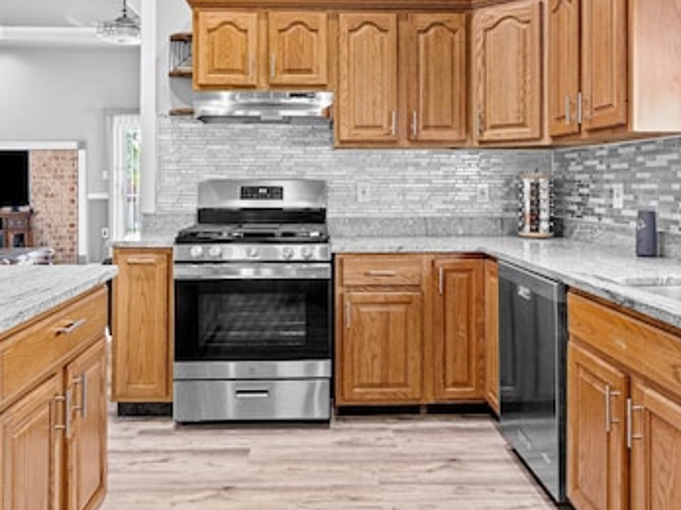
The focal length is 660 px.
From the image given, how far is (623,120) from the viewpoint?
2.45 meters

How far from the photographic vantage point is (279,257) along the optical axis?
3241 millimetres

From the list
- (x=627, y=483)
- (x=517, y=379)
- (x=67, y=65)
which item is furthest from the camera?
(x=67, y=65)

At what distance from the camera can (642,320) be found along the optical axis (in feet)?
5.79

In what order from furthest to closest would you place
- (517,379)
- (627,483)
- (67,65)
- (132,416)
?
(67,65) > (132,416) > (517,379) > (627,483)

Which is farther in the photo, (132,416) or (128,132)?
(128,132)

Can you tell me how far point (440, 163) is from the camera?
3918 millimetres

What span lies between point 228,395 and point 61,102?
5913 millimetres

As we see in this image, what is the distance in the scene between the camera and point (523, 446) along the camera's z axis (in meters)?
2.79

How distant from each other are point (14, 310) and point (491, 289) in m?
2.26

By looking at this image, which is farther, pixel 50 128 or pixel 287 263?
pixel 50 128

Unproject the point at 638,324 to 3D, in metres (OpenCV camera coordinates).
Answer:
(0.80, 0.18, 1.78)

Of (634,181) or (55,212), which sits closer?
(634,181)

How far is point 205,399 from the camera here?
3293 mm

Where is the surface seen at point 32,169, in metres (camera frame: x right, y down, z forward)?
(-3.71, -1.04, 7.78)

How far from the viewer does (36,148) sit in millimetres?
7781

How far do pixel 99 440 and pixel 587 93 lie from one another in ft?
7.63

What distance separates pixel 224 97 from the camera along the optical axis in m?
3.48

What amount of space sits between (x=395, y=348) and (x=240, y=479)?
1.03 metres

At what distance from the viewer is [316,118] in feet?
12.4

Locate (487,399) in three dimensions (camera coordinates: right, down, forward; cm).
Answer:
(73, 71, 333)

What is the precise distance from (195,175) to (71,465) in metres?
2.25

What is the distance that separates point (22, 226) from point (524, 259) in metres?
6.81
